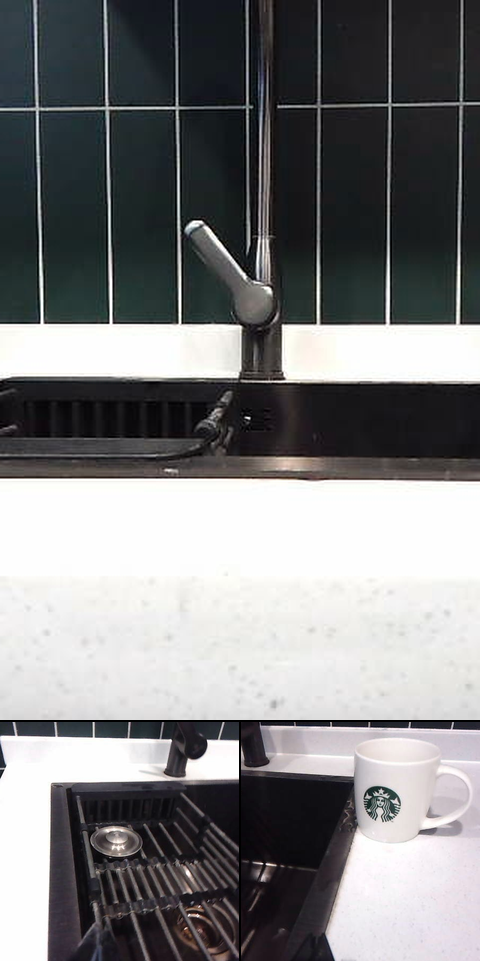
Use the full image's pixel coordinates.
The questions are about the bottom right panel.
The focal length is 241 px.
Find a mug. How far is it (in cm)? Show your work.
Location: (395, 791)
Endpoints: (354, 790), (472, 790)
Size in pixels = 472 − 354 = 118 px
Real size ≈ 11.4 cm
Distance = focal length × real size ÷ size in pixels = 241 × 11.4 ÷ 118 = 23.3 cm
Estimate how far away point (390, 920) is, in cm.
19.3
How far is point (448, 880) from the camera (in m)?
0.225
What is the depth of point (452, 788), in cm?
38.1
